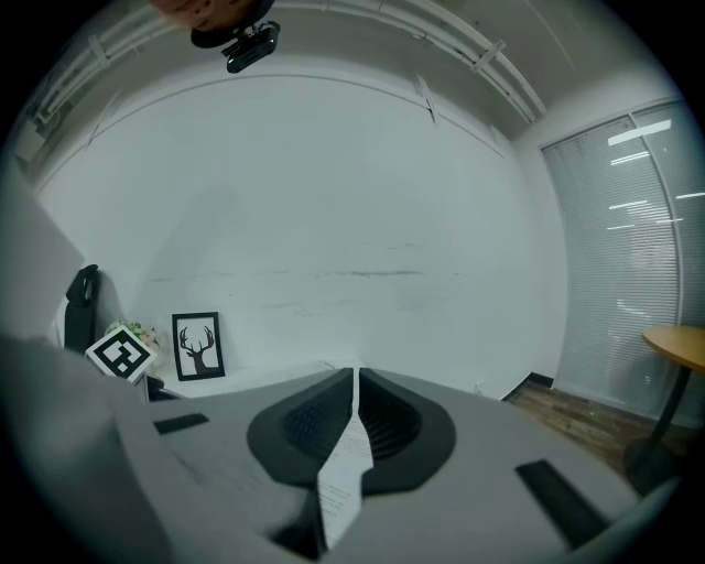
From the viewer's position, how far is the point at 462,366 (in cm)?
74.1

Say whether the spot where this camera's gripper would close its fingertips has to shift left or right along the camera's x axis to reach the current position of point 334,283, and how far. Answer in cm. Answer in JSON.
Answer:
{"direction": "left", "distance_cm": 6.6}

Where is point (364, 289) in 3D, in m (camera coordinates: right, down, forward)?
(0.030, 0.017, 0.589)

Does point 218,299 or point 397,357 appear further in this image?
point 397,357

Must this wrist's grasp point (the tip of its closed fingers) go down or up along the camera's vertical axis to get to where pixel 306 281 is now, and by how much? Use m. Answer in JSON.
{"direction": "up", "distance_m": 0.063}

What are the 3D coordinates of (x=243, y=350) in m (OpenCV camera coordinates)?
(-0.373, 0.222, 0.473)

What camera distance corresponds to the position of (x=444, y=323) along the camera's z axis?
2.286ft

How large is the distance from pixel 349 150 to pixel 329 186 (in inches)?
8.16

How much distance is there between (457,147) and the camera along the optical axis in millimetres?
770

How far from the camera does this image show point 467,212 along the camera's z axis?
755mm

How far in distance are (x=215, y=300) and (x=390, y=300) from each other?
61.5cm

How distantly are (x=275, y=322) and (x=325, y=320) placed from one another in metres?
0.165

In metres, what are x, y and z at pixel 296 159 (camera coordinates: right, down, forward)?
(-0.221, -0.471, 0.519)

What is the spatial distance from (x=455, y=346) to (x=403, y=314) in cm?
36.7

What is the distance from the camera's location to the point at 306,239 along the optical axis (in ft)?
1.752

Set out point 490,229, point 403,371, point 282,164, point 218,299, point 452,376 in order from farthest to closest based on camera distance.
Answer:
point 490,229 > point 452,376 > point 403,371 > point 282,164 > point 218,299

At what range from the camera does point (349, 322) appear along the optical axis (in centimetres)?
57.5

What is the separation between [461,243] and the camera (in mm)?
731

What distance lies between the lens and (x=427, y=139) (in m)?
0.698

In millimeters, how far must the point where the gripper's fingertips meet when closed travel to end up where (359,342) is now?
504

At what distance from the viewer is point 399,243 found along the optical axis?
63.0 centimetres

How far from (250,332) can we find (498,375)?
1490 mm

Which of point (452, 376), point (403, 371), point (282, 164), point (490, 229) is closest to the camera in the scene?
point (282, 164)

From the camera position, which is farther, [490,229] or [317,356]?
[490,229]

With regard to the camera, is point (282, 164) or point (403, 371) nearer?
point (282, 164)

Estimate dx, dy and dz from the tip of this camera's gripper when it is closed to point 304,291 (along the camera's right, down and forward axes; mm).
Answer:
(-161, -30, 426)

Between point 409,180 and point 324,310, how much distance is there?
658 mm
